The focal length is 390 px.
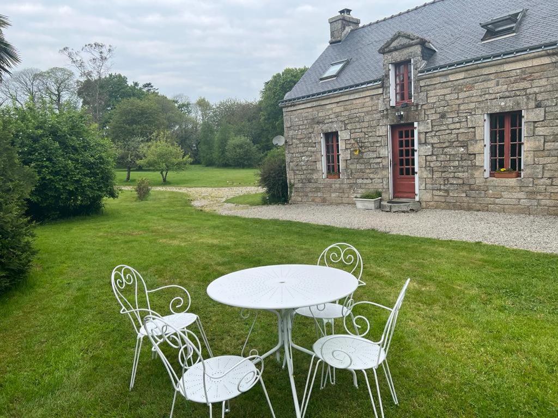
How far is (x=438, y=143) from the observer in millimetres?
10391

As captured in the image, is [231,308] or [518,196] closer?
[231,308]

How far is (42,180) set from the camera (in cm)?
1022

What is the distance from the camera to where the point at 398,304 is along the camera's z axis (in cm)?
261

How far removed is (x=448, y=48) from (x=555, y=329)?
30.1 feet

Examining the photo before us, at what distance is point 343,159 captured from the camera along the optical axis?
41.5 feet

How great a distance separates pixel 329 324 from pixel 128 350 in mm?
1951

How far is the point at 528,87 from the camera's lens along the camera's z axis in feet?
29.0

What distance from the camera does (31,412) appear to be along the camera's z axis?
2.77 meters

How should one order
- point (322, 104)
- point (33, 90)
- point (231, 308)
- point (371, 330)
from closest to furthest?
point (371, 330) < point (231, 308) < point (322, 104) < point (33, 90)

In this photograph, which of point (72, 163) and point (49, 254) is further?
point (72, 163)

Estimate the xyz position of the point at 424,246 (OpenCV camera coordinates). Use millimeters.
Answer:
(2545, 664, 6840)

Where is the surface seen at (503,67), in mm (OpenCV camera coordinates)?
(5241, -3310, 9102)

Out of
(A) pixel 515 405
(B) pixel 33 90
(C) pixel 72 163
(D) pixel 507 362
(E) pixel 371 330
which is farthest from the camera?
(B) pixel 33 90

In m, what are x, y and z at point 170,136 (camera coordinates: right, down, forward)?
(-11.19, -7.47, 40.38)

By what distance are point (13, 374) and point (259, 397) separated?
2119mm

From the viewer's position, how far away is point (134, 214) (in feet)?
40.2

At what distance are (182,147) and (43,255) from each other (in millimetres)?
38593

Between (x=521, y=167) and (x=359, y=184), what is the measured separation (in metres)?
4.46

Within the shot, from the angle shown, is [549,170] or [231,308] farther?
[549,170]

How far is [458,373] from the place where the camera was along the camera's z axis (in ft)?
9.81

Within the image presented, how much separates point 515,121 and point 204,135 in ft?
120

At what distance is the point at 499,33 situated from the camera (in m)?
9.79
